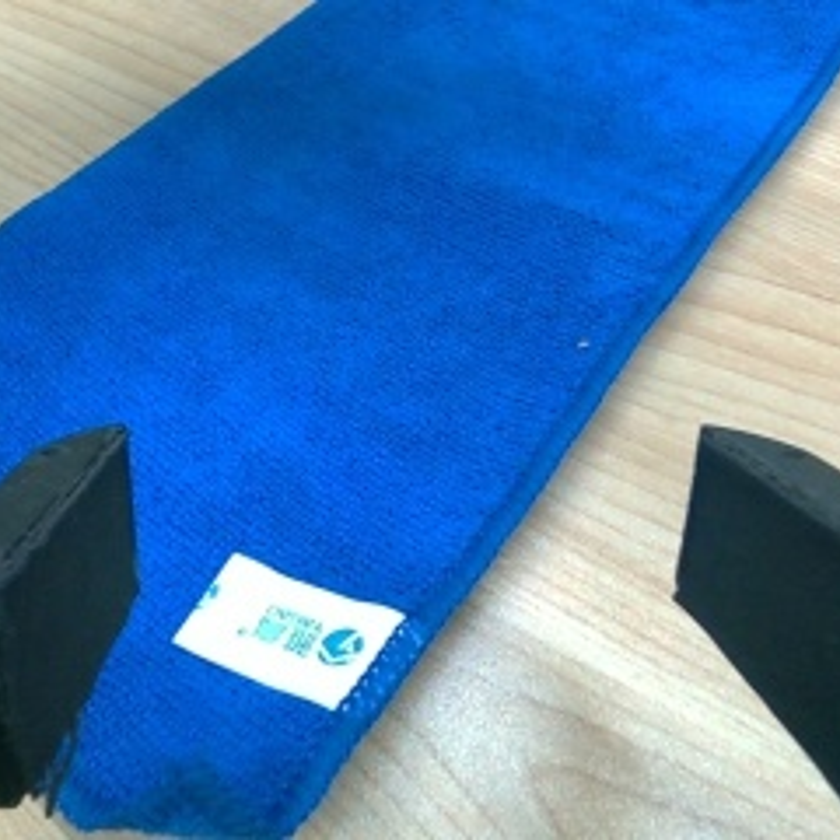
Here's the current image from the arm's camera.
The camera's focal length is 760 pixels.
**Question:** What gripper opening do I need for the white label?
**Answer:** 0.019 metres

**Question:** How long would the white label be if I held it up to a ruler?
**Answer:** 0.034 metres

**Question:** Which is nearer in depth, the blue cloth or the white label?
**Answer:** the white label

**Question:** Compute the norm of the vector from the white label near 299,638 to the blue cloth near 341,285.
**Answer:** 0.087 metres

